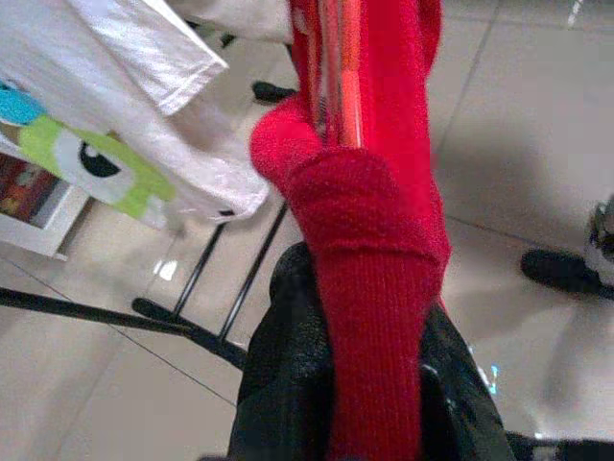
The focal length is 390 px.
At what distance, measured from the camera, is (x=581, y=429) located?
2.110ft

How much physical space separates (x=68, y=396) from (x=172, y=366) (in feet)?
0.98

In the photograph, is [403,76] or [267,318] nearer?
[267,318]

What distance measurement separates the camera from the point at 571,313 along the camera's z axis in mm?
697

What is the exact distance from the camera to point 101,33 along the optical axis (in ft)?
1.33

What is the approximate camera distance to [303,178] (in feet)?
0.22

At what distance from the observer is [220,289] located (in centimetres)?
90.9

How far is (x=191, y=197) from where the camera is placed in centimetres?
75.9

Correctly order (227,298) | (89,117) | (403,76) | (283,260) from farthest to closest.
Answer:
1. (227,298)
2. (89,117)
3. (403,76)
4. (283,260)

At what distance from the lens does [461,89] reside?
90.3 cm

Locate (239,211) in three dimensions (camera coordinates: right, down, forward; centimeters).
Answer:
(-14.7, -4.1, 81.0)

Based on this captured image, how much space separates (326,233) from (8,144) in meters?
0.62

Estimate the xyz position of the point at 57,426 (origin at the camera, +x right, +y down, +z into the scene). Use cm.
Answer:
(-60.4, 46.5, 92.7)

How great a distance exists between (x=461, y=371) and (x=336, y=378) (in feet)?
0.06

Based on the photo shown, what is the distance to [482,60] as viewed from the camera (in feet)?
2.99

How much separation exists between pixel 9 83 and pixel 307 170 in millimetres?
553

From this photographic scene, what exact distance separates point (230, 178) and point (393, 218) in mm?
703

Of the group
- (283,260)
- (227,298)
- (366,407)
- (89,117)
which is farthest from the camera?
(227,298)

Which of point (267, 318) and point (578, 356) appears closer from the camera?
point (267, 318)

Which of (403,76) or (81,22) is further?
(81,22)

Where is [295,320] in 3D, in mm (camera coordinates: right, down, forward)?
(-2, 14, 63)

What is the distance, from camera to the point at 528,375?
0.68 metres
